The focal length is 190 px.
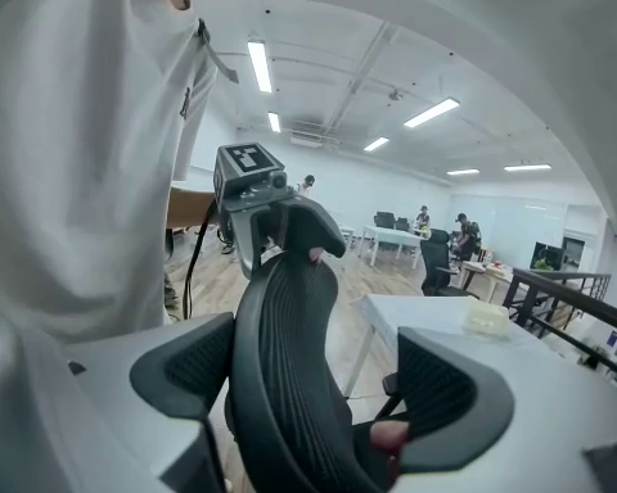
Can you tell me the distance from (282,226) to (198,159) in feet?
14.044

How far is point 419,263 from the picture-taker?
13.728ft

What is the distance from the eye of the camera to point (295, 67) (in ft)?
7.909

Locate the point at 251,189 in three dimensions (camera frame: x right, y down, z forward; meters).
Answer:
(-0.071, -0.070, 0.230)

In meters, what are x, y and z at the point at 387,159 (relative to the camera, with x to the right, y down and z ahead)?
(2.281, -2.480, 5.023)

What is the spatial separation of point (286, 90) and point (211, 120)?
1.742 meters

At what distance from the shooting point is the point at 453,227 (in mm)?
5101

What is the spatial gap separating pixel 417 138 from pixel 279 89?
3.754 m

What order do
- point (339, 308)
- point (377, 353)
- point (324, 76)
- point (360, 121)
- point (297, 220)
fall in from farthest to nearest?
point (360, 121)
point (324, 76)
point (339, 308)
point (377, 353)
point (297, 220)

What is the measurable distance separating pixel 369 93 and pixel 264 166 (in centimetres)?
407.2

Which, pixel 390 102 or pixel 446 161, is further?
pixel 446 161

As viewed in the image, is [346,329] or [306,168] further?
[306,168]

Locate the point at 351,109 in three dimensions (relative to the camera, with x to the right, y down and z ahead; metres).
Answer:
(0.966, -3.085, 3.724)

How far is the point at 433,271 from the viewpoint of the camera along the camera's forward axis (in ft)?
6.012

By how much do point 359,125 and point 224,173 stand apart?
5409 mm

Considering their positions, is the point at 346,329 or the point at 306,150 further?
the point at 306,150

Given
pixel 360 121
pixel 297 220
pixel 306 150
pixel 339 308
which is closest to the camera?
pixel 297 220

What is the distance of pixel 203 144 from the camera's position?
3481 mm

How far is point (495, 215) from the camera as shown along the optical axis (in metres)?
3.892

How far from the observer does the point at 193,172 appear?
341.9 cm

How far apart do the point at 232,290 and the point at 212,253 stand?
1.210 meters

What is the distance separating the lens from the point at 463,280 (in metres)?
1.933

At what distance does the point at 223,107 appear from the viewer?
11.983ft
